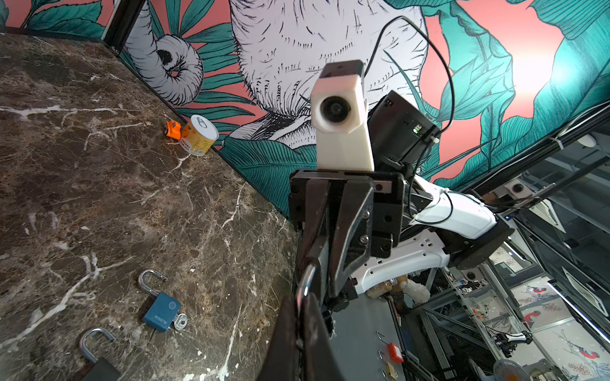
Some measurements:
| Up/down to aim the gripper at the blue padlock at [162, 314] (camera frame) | down |
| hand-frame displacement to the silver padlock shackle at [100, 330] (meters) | left 0.23, then down 0.16, then forward 0.09 |
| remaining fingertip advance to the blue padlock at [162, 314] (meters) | 0.13 |
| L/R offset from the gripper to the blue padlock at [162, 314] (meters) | left 0.18 |
